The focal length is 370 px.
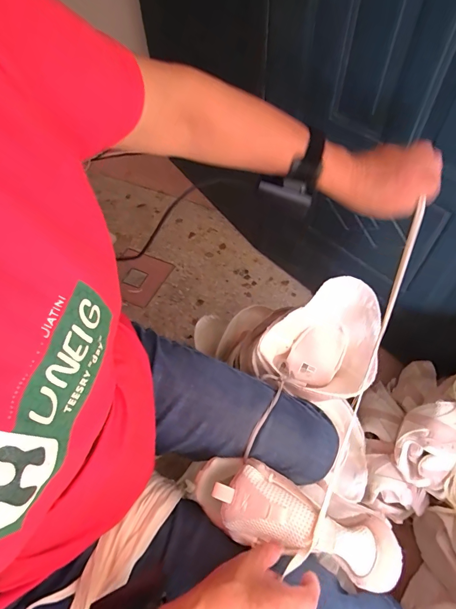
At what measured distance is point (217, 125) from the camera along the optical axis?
35.6 centimetres

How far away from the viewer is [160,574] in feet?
1.17

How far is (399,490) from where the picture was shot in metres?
0.66

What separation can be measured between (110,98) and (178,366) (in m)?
0.32

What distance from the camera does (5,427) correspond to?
0.704 feet

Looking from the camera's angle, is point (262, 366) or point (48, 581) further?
point (262, 366)

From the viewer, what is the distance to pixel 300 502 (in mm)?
405

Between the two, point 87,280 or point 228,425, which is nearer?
point 87,280

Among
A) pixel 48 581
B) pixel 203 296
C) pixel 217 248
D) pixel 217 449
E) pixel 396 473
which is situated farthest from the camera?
pixel 217 248

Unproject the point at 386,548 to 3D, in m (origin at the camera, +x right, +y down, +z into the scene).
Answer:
(0.163, 0.251, 0.376)

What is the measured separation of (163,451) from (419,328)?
650 mm

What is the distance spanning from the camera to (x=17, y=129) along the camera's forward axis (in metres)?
0.20

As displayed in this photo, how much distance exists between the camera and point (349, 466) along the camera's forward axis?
67.4 cm

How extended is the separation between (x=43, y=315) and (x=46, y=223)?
0.189ft

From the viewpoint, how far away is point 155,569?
36.3 centimetres

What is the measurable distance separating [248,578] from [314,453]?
0.16m

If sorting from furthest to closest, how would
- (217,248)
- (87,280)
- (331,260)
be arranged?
(217,248)
(331,260)
(87,280)

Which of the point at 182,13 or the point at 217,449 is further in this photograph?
the point at 182,13

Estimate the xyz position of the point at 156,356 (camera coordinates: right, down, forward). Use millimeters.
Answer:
(-97, 70, 493)

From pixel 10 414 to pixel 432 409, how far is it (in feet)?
2.13

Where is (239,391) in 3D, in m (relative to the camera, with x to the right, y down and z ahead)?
(0.015, 0.113, 0.476)

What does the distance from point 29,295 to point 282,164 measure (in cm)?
28.4

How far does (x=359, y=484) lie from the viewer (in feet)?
2.08
